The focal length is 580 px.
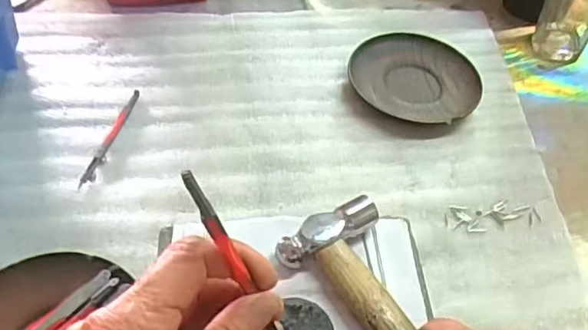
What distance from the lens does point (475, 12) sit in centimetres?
61.5

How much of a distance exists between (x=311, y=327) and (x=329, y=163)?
0.191m

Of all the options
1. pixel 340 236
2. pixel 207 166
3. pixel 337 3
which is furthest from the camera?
pixel 337 3

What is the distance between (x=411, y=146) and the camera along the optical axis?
1.548ft

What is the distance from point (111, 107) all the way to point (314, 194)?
0.182 m

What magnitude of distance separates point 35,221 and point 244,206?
14.1cm

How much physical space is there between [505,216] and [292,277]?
19.7 centimetres

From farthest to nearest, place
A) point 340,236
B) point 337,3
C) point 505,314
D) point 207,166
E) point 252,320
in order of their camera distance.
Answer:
point 337,3 → point 207,166 → point 505,314 → point 340,236 → point 252,320

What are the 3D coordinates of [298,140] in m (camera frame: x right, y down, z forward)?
(0.004, -0.020, 0.461)

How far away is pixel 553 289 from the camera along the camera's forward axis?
392 mm

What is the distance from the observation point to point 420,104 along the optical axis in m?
0.499

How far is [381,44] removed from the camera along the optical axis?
0.543m

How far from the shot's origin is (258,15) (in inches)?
22.60

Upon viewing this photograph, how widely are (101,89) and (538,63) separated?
15.89 inches

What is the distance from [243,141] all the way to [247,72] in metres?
0.083

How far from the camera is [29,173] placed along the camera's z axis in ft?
1.378

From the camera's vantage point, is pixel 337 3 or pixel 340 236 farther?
pixel 337 3

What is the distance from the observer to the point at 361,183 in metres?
0.438

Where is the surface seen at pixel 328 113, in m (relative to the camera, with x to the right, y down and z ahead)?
(0.029, -0.043, 0.486)

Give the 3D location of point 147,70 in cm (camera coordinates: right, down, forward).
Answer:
(-12.8, -8.2, 50.7)

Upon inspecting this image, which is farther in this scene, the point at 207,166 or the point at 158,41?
the point at 158,41

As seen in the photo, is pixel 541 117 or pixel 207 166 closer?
pixel 207 166

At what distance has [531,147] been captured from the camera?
482mm
